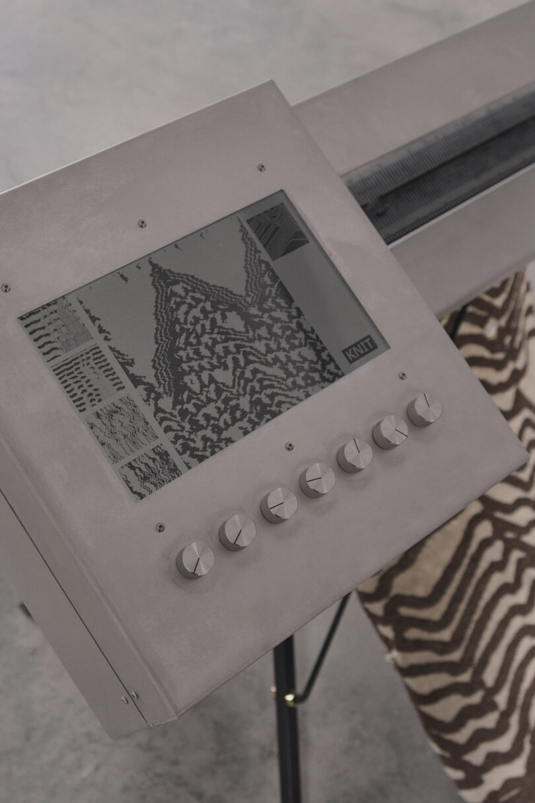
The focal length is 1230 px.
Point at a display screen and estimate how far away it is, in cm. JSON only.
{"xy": [202, 342], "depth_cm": 76.5}
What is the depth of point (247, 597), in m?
0.734
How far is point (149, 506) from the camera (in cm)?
72.4
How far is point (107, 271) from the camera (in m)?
0.751
